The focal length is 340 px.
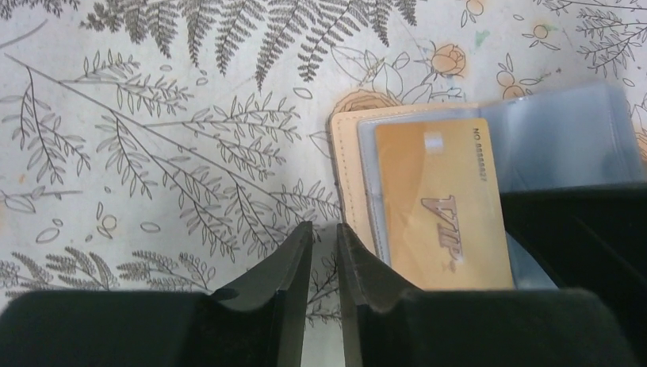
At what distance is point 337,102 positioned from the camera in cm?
16.2

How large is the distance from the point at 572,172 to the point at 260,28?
0.171 m

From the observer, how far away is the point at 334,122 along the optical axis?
0.157m

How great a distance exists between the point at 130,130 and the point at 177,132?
20mm

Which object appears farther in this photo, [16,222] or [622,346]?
[16,222]

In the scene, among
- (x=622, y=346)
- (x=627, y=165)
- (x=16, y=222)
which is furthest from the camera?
(x=627, y=165)

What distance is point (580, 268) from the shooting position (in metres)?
0.125

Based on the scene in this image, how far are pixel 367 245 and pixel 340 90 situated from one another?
0.241 ft

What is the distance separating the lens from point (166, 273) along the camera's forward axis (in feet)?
0.470

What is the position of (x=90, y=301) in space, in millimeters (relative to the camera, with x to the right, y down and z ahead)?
(-23, 11, 33)

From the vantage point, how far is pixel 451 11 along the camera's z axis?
0.177 m

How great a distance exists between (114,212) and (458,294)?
0.494 feet

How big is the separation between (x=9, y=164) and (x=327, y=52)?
0.144 m

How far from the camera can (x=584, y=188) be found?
0.124m

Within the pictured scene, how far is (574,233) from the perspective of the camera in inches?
4.98

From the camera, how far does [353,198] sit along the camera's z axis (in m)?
0.154

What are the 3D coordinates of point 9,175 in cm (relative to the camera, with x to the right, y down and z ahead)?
(-12.9, -0.3, 14.2)

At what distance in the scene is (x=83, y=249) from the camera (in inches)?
5.55

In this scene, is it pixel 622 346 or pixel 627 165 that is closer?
pixel 622 346

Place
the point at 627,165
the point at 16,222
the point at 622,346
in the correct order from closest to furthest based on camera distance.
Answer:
the point at 622,346, the point at 16,222, the point at 627,165

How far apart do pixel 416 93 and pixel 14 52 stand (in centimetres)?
18.0

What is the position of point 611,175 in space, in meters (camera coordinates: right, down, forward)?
(0.146, -0.004, 0.168)

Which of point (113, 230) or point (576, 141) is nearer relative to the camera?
point (113, 230)
